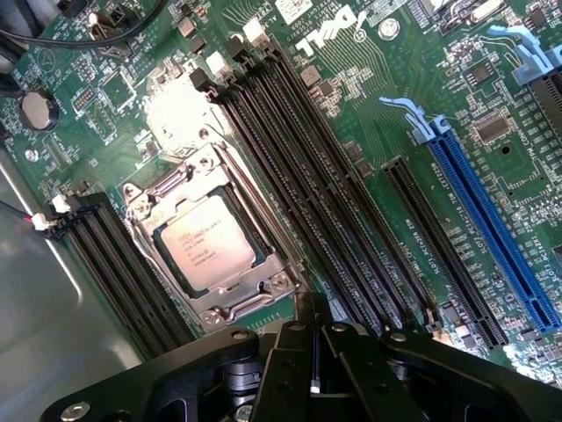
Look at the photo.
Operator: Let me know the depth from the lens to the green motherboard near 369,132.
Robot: It's roughly 0.148 m from the lens.
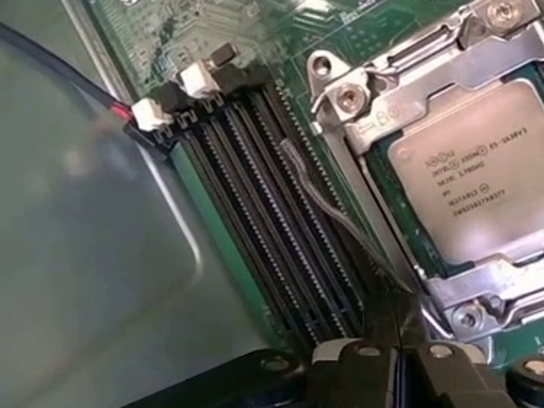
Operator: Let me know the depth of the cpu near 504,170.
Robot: It's roughly 0.140 m from the lens.
